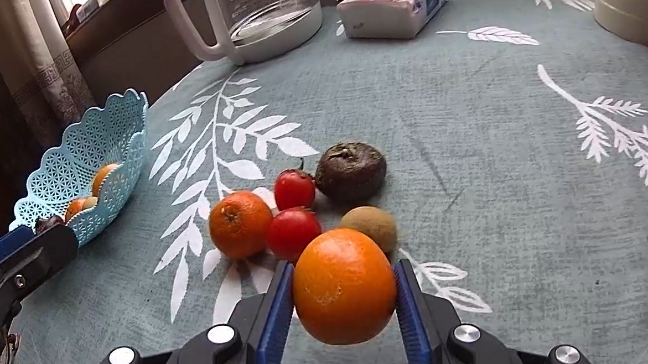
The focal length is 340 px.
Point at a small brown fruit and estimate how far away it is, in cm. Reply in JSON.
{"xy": [376, 223], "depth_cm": 16.1}
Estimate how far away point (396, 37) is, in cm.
34.7
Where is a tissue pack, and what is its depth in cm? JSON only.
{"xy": [394, 3], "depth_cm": 31.9}
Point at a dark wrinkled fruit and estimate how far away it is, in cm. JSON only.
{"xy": [351, 170], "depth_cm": 19.4}
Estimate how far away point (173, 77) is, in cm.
76.5
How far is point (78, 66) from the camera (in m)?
0.801
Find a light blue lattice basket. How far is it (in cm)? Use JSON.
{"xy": [108, 135], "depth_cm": 34.3}
